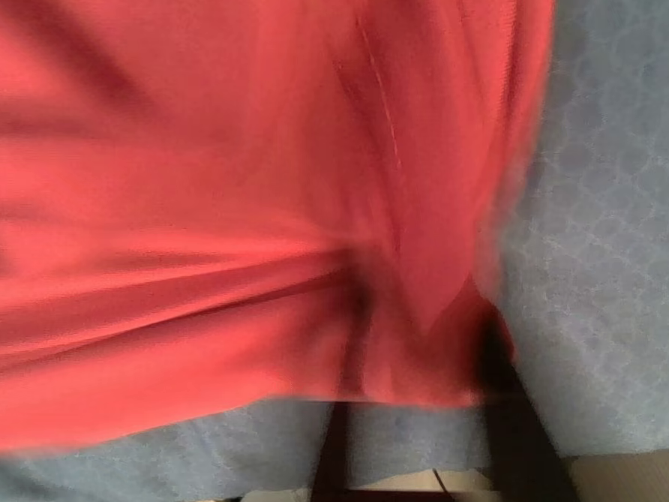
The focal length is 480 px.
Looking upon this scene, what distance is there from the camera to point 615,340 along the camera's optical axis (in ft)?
0.43

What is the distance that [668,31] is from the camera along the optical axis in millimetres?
83

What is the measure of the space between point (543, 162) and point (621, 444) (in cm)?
14.0

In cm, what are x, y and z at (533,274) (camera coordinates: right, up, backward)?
(4.9, -0.6, -11.4)

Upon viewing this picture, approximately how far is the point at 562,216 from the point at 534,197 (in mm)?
15

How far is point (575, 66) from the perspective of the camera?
84mm

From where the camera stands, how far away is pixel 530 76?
7.8 centimetres

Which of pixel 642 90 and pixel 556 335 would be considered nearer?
pixel 642 90

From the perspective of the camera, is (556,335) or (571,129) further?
(556,335)

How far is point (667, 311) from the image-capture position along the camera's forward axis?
124mm

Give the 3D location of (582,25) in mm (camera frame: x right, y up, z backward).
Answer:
(43, 39, -80)

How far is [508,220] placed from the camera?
0.300 feet

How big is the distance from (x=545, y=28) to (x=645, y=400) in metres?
0.13

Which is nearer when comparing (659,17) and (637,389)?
(659,17)

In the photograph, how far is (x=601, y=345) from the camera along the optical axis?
0.13 m

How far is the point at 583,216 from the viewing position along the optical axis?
105mm

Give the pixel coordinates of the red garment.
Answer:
[151, 205]
